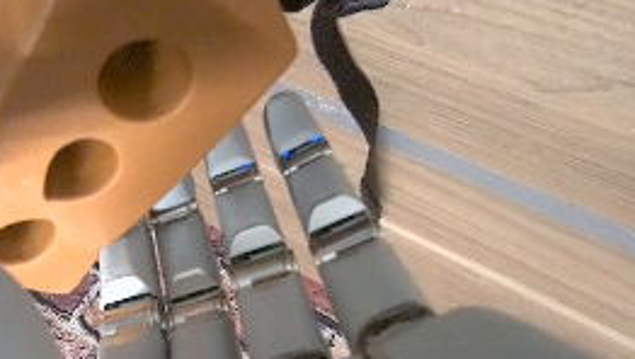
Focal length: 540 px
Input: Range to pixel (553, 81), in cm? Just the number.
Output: 32.7
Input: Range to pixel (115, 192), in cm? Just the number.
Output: 12.3
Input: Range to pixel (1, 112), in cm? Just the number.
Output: 9.6
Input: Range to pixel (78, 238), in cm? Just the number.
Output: 12.9
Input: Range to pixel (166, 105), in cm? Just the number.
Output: 11.5
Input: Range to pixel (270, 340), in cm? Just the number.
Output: 11.3
